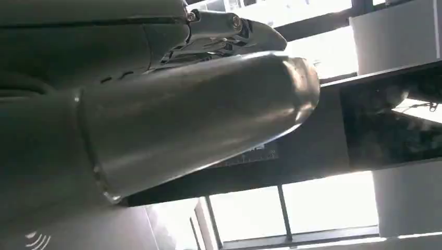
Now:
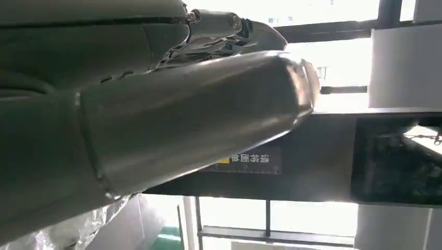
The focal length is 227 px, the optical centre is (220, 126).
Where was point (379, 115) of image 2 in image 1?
[359, 82]
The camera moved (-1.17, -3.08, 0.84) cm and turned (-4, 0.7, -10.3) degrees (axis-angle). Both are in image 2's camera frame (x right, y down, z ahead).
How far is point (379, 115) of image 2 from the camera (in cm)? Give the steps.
In image 1: (359, 82)
Lens distortion: small
Corrected for the turn = (359, 82) rotated by (4, -0.7, 10.3) degrees = (364, 91)
Disparity in y = 91 - 115 = -24 px
Pixels from centre = 91 - 126 = -35 px
Depth = (focal length * move down - pixels from centre * move ahead) / disparity = (227 * (-3.08) - (-35) * 0.84) / (-24) = (-699.16 - (-29.4)) / (-24) = -669.76 / (-24) = 27.9 cm
